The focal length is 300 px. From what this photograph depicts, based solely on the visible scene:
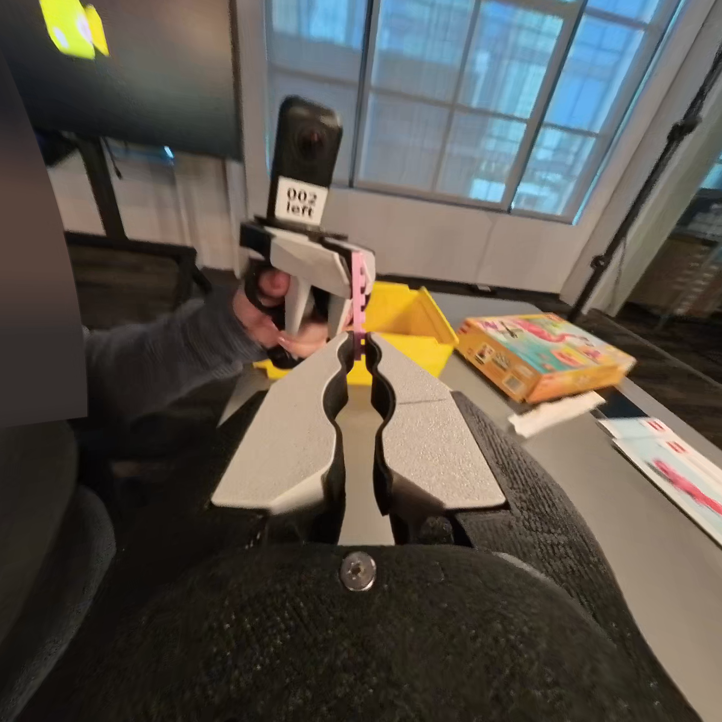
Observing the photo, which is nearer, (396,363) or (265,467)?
(265,467)

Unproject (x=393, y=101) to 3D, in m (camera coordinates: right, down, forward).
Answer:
(0.261, -2.080, 2.426)

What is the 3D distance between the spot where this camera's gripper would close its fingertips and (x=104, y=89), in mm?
1657

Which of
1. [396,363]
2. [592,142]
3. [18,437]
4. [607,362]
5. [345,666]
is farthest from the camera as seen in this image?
[592,142]

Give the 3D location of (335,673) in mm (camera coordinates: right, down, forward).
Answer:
(-3, 41, 40)

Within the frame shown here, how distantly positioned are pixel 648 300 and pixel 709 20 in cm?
207.9

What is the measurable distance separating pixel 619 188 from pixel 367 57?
250.0cm

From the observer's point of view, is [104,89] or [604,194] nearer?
[104,89]

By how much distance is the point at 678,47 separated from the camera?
2.325 m

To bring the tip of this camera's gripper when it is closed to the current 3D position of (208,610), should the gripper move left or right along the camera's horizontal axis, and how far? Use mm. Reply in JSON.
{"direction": "left", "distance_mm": 23}

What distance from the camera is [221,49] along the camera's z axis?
107.5 centimetres

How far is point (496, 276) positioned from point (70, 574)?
11.789ft

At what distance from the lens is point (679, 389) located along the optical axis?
204.7 centimetres

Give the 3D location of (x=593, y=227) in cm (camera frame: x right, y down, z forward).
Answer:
(232.2, -133.3, 303.0)

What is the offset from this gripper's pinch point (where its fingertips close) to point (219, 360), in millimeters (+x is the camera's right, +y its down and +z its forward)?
(-128, 13, 121)

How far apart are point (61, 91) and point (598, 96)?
3620mm

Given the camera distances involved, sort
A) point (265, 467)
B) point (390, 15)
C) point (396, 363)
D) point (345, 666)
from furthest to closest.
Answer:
point (390, 15) > point (396, 363) > point (265, 467) > point (345, 666)

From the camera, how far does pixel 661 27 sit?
2326 millimetres

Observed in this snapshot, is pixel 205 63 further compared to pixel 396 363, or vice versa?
pixel 205 63

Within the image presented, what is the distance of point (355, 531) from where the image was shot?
0.972 ft

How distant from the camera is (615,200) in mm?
2830

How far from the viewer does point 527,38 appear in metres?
2.304

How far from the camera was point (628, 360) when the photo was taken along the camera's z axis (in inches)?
22.19

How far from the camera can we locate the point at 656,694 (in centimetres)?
4.1

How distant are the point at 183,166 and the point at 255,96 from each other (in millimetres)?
751

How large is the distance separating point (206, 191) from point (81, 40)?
139.6 centimetres

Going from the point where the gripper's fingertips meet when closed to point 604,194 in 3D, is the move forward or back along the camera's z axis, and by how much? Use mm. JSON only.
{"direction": "forward", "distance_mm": 2719}
